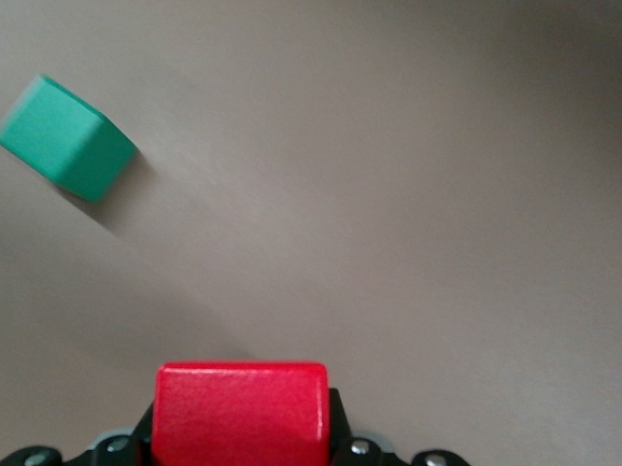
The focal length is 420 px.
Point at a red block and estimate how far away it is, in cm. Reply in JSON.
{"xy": [240, 440], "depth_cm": 11.7}
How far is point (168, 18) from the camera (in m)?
0.300
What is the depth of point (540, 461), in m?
0.246
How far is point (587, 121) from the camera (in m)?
0.273
